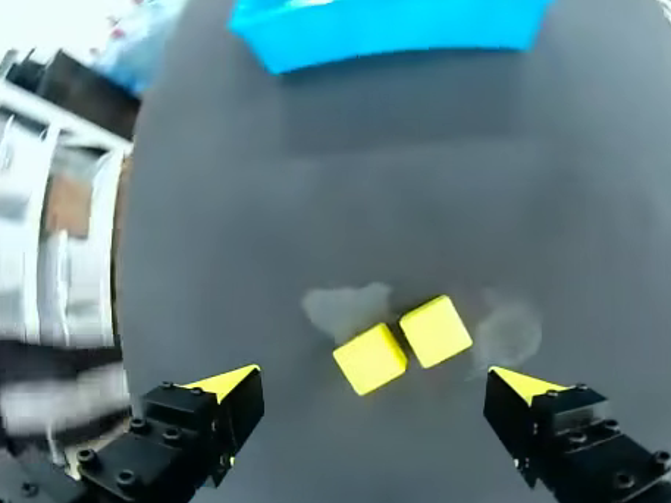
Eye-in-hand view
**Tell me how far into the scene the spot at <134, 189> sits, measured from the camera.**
roughly 27.8 centimetres

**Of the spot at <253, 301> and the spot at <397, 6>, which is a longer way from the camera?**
the spot at <253, 301>

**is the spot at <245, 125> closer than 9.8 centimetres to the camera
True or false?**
false

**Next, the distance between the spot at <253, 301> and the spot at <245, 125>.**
roughly 14.7 centimetres

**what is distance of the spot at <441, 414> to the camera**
roughly 17.6 centimetres

